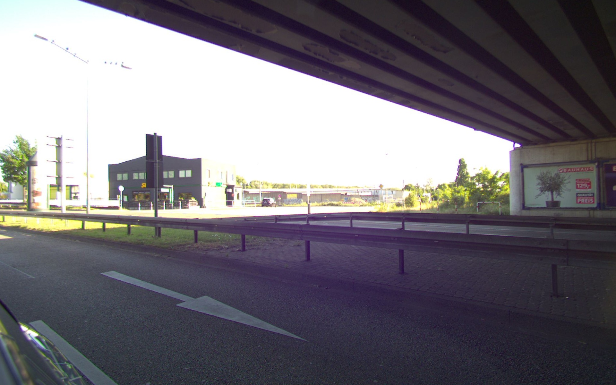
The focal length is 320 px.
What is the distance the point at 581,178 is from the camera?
62.9 ft

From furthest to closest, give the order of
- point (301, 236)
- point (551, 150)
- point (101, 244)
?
point (551, 150) > point (101, 244) > point (301, 236)

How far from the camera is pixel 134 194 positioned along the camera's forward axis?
51.5m

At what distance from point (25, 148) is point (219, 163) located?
2560 centimetres

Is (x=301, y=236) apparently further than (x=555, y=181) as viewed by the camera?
No

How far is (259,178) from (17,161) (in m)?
44.8

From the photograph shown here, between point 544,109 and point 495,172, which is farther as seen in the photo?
point 495,172

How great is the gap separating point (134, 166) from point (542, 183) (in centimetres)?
5260

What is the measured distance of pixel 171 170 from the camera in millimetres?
49315

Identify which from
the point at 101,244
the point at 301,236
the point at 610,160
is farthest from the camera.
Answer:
the point at 610,160

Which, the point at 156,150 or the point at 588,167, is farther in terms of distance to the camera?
the point at 588,167

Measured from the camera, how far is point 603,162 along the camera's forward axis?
18.5 meters

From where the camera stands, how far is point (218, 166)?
52116 mm

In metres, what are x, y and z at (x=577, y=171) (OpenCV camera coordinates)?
(16.52, -1.14, 19.26)

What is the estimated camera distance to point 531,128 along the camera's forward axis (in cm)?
1938

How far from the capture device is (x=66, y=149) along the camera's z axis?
69.9ft

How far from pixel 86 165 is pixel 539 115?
84.6 ft

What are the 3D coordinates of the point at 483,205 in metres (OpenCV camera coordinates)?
(14.85, 1.13, 26.46)

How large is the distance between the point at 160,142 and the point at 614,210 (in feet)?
78.6

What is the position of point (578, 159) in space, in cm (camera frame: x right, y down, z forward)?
(1658, -185, 1929)

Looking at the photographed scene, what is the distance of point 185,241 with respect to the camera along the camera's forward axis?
9286 mm

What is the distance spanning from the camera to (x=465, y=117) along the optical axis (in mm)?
15745

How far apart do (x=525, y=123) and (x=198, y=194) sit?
41.8 m
